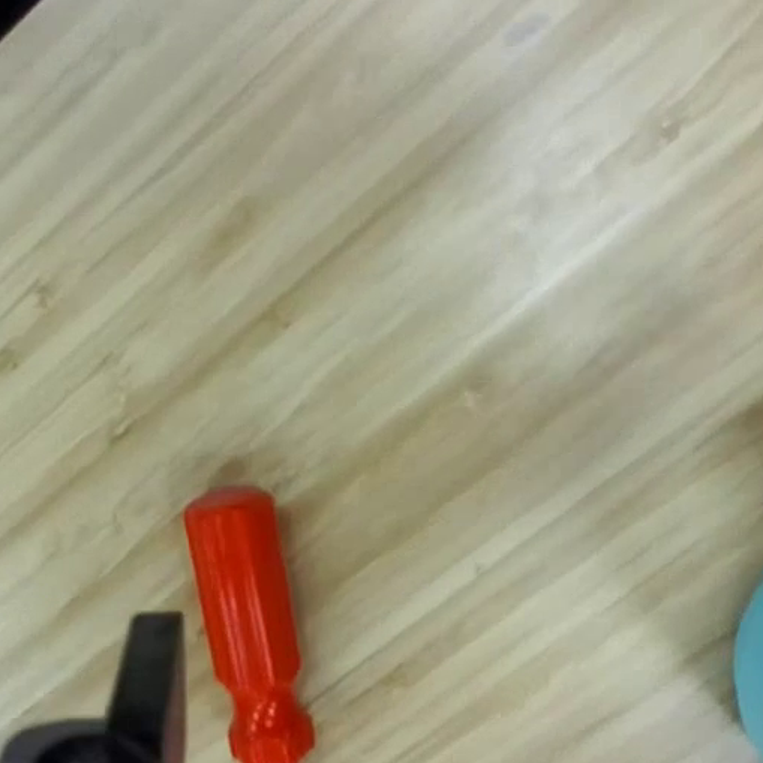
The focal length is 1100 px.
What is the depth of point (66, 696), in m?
0.352
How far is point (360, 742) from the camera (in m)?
0.354
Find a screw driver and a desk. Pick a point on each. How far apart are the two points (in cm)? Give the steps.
Screw driver: pixel (260, 658), depth ≈ 31.9 cm
Desk: pixel (600, 348), depth ≈ 31.4 cm
Gap in the image plane ≈ 13.2 cm
Depth gap = 31.9 − 31.4 = 0.5 cm
Distance = √(gap in the image plane² + depth gap²) = √(13.2² + 0.5²) = 13.2 cm
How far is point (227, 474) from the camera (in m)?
0.328
